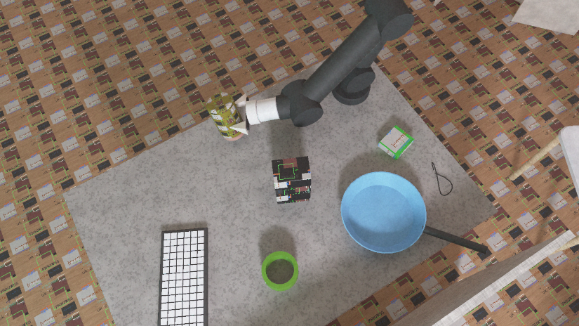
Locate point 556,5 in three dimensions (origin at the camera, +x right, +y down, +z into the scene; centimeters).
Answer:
(139.5, -82.0, 223.9)

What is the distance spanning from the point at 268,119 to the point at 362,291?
1.811ft

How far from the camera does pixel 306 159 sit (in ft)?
3.750

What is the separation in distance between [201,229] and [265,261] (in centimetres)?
21.4

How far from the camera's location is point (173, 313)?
3.758 feet

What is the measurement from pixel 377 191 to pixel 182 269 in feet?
1.964

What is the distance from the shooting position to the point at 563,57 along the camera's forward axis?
2308mm

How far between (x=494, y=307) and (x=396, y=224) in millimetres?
904

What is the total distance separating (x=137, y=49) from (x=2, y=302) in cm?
138.5

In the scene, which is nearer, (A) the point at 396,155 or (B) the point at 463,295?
(B) the point at 463,295

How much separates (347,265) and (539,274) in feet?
3.772

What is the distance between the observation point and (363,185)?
50.27 inches

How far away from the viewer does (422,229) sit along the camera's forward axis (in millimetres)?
1189

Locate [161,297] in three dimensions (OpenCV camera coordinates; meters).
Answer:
(-0.341, 0.359, 1.162)

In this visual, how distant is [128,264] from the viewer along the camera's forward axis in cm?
121.7

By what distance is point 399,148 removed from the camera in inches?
51.55

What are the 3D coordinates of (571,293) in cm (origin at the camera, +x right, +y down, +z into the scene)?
(120.0, 55.4, 182.2)

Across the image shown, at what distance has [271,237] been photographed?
48.72 inches

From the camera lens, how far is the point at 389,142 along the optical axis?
4.327 feet
